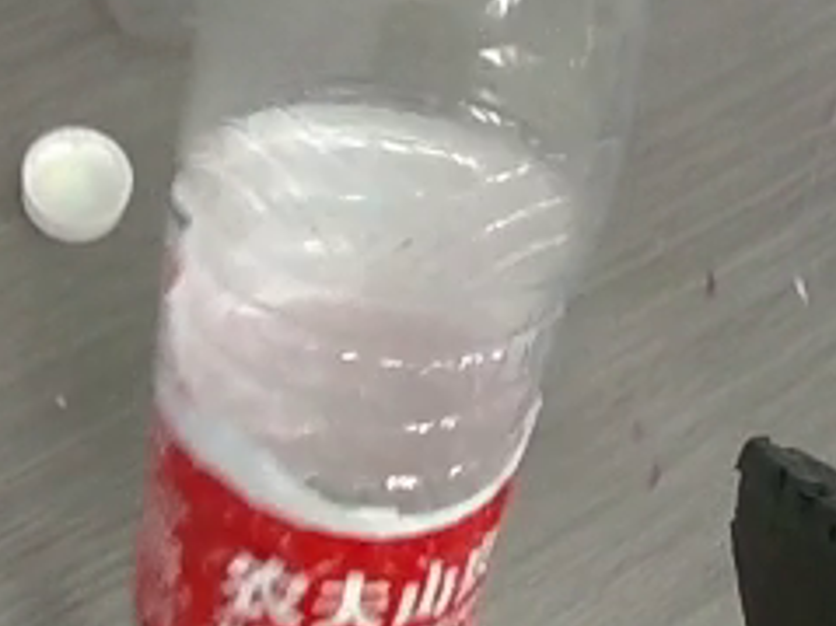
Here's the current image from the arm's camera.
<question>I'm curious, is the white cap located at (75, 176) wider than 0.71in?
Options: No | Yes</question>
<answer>Yes</answer>
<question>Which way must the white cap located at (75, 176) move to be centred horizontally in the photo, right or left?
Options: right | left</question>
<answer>right</answer>
